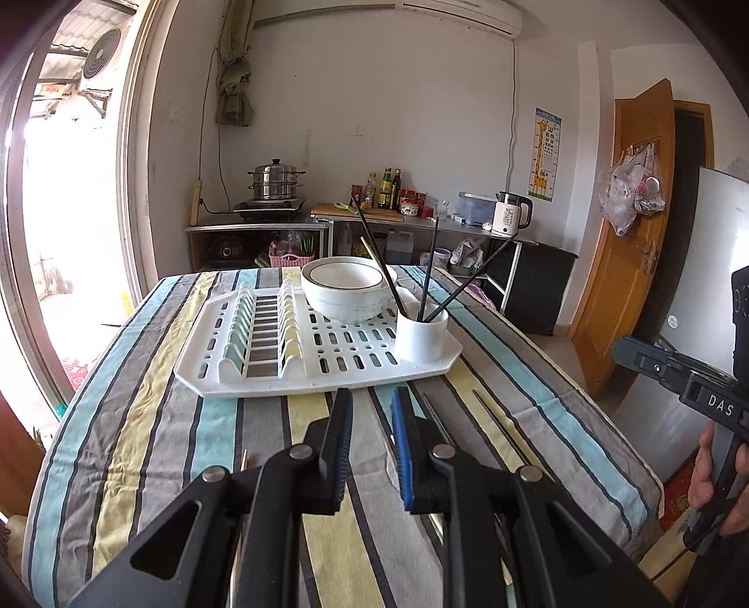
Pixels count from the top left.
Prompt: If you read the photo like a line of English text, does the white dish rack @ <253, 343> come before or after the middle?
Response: before

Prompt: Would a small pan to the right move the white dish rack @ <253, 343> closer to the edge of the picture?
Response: yes

